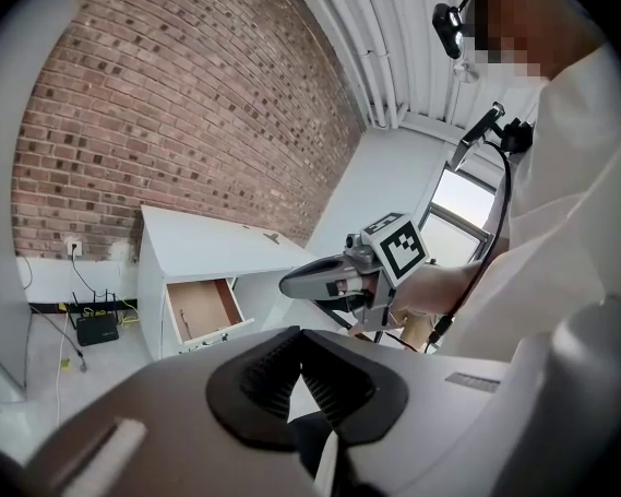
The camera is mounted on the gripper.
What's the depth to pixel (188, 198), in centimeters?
I'd estimate 84.7 centimeters.
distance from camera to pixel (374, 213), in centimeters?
Maybe 204.5 centimeters.
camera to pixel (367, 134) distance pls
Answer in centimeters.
Looks like 208.2 centimeters.
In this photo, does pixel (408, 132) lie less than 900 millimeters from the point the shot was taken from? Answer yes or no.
no
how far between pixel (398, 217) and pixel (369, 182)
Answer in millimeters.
approx 2183 millimeters
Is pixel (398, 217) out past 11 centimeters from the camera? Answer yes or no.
yes
